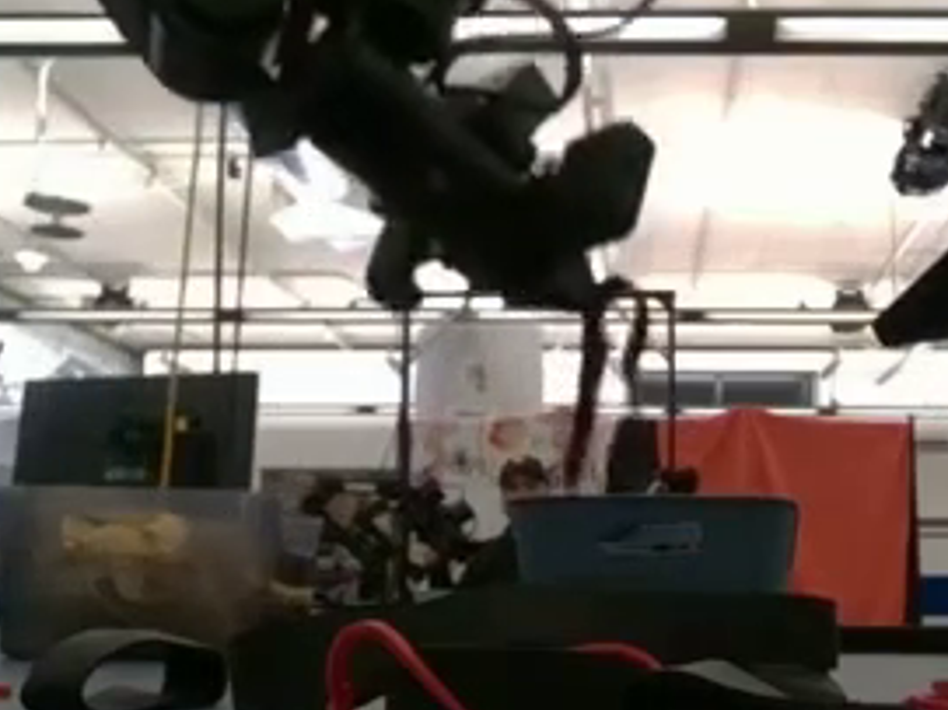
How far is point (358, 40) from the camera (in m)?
0.512
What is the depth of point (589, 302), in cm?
62.6
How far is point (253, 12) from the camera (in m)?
0.483
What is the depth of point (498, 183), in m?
0.559
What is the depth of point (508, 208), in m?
0.564
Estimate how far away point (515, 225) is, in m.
0.570
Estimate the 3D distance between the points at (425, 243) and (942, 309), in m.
0.298
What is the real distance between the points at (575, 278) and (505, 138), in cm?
8.4
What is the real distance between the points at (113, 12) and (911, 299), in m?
0.369
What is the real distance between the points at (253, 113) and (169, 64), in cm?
4.3
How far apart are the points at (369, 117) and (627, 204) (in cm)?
12.3
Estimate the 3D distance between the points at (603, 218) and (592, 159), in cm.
3.4
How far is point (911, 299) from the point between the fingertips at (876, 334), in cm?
2.2
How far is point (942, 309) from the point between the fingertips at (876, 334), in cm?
3.1
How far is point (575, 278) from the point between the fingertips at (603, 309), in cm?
4.1
